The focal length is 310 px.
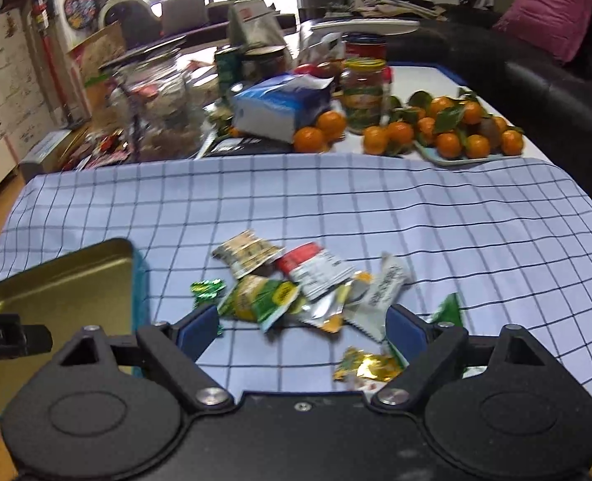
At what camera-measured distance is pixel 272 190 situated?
37.8cm

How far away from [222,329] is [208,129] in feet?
1.230

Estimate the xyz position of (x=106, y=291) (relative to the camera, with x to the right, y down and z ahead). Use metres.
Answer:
(-0.213, 0.058, 0.298)

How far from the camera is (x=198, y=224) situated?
1.183 ft

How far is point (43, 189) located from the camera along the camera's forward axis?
380 millimetres

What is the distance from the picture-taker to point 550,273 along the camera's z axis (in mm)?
247

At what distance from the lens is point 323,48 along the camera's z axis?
65.5 centimetres

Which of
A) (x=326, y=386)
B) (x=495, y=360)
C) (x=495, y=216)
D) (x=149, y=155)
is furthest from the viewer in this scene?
(x=149, y=155)

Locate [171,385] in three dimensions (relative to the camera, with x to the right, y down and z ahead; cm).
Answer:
(-2.9, 3.4, 6.3)

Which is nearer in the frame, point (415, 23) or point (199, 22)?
point (415, 23)

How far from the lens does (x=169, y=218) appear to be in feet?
1.212

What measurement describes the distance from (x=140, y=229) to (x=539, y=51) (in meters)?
1.574

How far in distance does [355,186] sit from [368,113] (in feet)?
0.502

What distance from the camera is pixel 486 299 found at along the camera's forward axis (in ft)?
0.800

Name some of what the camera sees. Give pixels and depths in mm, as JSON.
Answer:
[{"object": "green twist candy", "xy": [208, 290], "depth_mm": 275}, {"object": "gold-and-green wrapper", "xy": [368, 369], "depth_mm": 206}, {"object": "yellow-green packet", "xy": [262, 300], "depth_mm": 245}, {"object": "checked cloth", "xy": [422, 217], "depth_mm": 325}, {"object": "tissue box", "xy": [281, 109], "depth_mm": 395}]

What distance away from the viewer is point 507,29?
3.477ft

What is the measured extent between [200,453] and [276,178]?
358 mm
